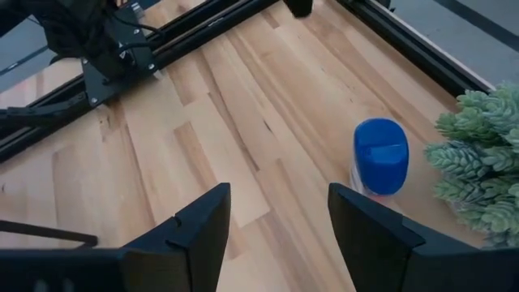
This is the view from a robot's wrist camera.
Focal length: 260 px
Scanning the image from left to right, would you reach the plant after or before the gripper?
After.

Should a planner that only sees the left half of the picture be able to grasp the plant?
No.

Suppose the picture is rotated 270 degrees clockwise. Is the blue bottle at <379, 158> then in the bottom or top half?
Top.

